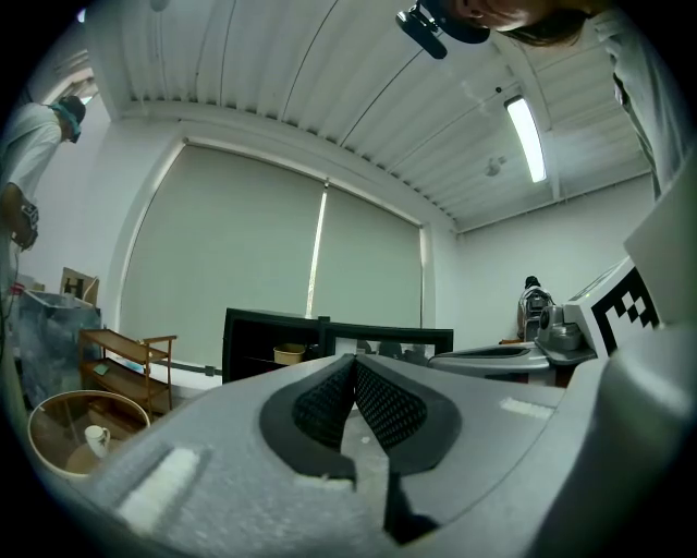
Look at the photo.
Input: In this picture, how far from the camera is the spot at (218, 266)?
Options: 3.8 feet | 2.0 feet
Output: 3.8 feet
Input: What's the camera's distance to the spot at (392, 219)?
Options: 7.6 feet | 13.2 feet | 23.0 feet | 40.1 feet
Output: 7.6 feet
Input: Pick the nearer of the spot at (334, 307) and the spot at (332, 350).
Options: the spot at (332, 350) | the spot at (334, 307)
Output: the spot at (332, 350)
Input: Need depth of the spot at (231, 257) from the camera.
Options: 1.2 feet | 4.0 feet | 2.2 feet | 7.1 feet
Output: 4.0 feet
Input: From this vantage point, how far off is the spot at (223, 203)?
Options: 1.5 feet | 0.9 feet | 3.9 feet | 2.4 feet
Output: 3.9 feet
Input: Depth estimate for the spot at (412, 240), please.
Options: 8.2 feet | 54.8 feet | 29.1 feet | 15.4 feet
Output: 8.2 feet
